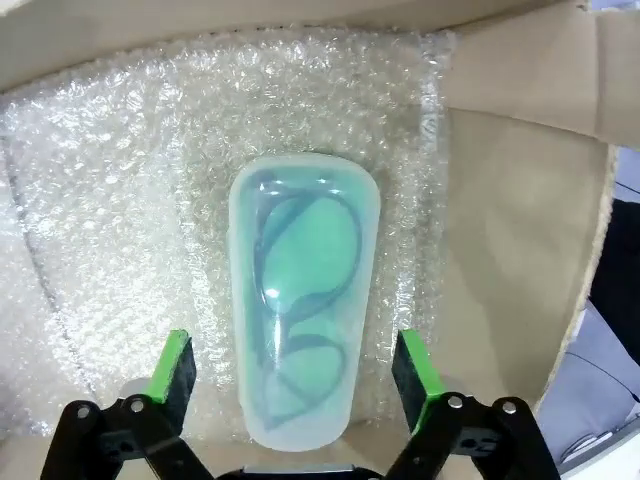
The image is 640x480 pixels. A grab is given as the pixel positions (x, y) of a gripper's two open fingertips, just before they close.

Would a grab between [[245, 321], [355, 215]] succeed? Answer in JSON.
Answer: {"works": false, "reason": "too_narrow"}

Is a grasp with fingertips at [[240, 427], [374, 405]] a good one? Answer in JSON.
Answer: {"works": false, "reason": "slips"}

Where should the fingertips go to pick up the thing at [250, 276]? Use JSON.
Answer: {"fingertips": [[214, 316], [374, 314]]}

